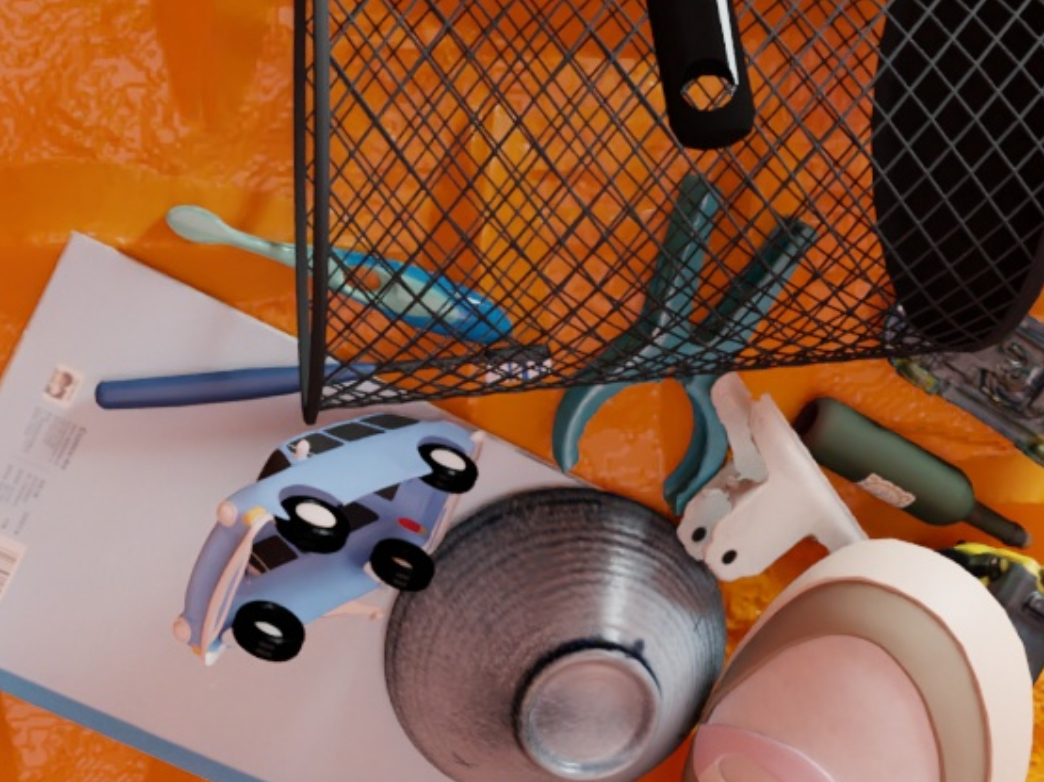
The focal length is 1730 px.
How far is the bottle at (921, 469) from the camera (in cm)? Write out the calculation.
Opposite edges: (797, 416), (1029, 545)
Real size parallel to the image plane ≈ 10.1 cm
Size in pixels = √((1029 − 797)² + (545 − 416)²) = 265 px
Distance = focal length × real size ÷ size in pixels = 1730 × 10.1 ÷ 265 = 65.9 cm
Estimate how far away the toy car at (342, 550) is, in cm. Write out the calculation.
Opposite edges: (175, 630), (477, 465)
Real size parallel to the image plane ≈ 11.8 cm
Size in pixels = √((477 − 175)² + (630 − 465)²) = 344 px
Distance = focal length × real size ÷ size in pixels = 1730 × 11.8 ÷ 344 = 59.3 cm
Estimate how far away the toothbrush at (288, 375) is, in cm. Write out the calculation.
Opposite edges: (93, 395), (552, 363)
Real size parallel to the image plane ≈ 16.8 cm
Size in pixels = √((552 − 93)² + (395 − 363)²) = 460 px
Distance = focal length × real size ÷ size in pixels = 1730 × 16.8 ÷ 460 = 63.2 cm
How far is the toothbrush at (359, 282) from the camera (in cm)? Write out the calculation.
Opposite edges: (178, 205), (509, 332)
Real size parallel to the image plane ≈ 13.0 cm
Size in pixels = √((509 − 178)² + (332 − 205)²) = 355 px
Distance = focal length × real size ÷ size in pixels = 1730 × 13.0 ÷ 355 = 63.4 cm
